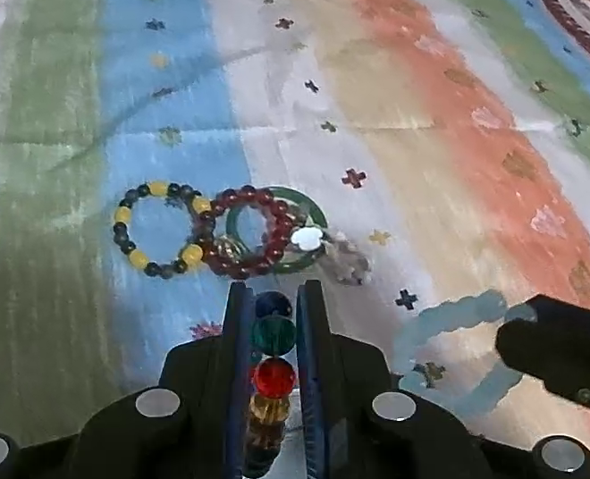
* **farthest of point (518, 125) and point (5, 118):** point (518, 125)
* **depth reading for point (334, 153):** 46.6 cm
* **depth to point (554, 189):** 51.2 cm
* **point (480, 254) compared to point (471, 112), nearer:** point (480, 254)
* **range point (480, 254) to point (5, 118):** 41.2 cm
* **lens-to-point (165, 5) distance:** 55.3 cm
